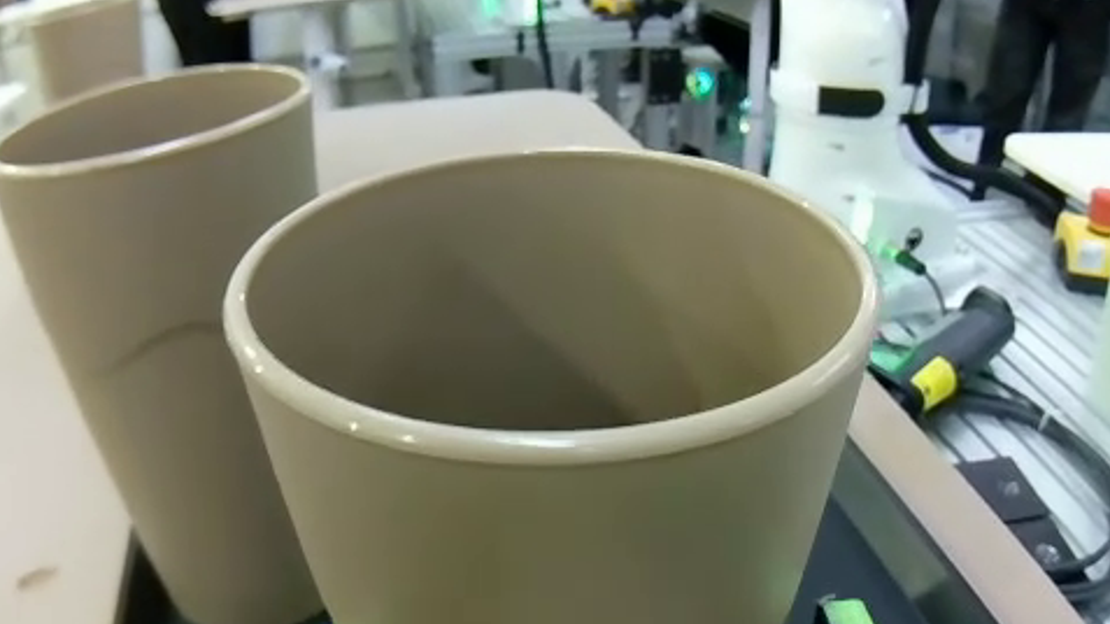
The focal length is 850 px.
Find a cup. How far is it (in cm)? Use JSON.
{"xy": [550, 378], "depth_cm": 16.2}
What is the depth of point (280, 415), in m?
0.09
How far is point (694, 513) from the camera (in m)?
0.08
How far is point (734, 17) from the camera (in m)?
2.20
